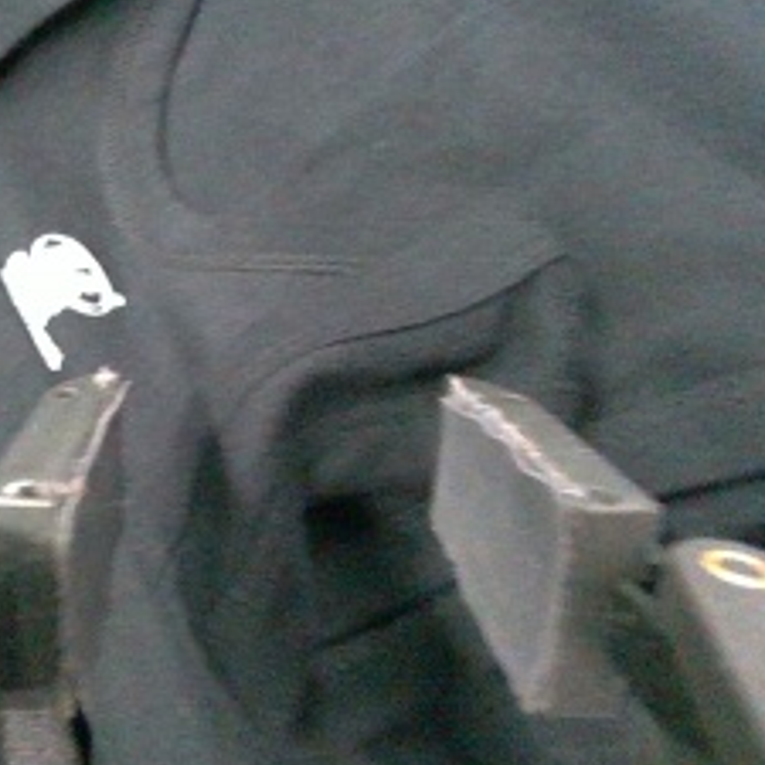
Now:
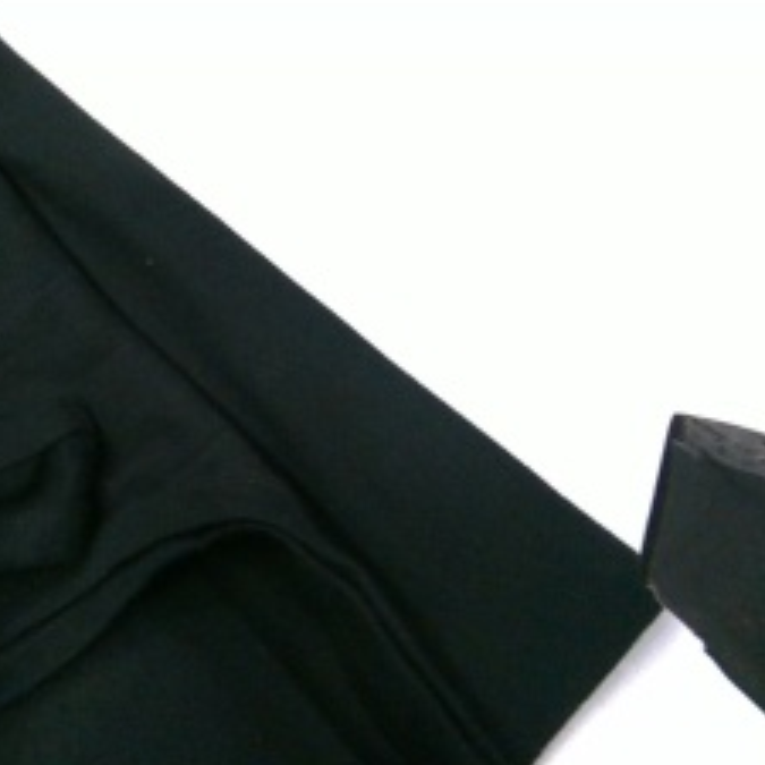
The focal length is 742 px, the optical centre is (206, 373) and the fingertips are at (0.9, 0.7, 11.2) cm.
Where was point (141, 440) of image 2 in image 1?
[666, 282]
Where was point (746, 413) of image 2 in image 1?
out of view
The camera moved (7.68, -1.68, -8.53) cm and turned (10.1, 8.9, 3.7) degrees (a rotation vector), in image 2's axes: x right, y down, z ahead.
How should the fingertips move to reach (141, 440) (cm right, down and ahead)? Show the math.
In image 1: (666, 282)
Lens distortion: small
With the camera's turn undone = (666, 282) rotated by (-10.1, -8.9, -3.7) degrees = (514, 392)
Shift in x = 514 - 141 = 373 px
Pixels from centre = 514 - 206 = 308 px
Depth = (focal length * move right - pixels from centre * move ahead) / shift = (742 * 7.68 - 308 * (-8.53)) / 373 = (5698.56 - (-2627.24)) / 373 = 8325.8 / 373 = 22.3 cm
Right of the camera = (x - centre x) * depth / focal length = (141 - 206) * 22.3 / 742 = -2.0 cm
Down from the camera = (y - centre y) * depth / focal length = (440 - 373) * 22.3 / 742 = 2.0 cm
From the fingertips = (right, down, depth) - fingertips = (-2.0, 2.0, 22.3) - (0.9, 0.7, 11.2) = (-2.9, 1.3, 11.1) cm
Would the fingertips close on that exact spot? no
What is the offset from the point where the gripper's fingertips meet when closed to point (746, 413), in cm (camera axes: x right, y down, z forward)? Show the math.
In image 1: out of view, so can't triangulate
Depth by eye ≈ 20.5 cm
Right of the camera ≈ 15.1 cm
Down from the camera ≈ 1.1 cm
From the fingertips = (right, down, depth) - fingertips = (15.1, 1.1, 20.5) - (0.9, 0.7, 11.2) = (14.2, 0.4, 9.3) cm
Would the fingertips close on that exact spot? no
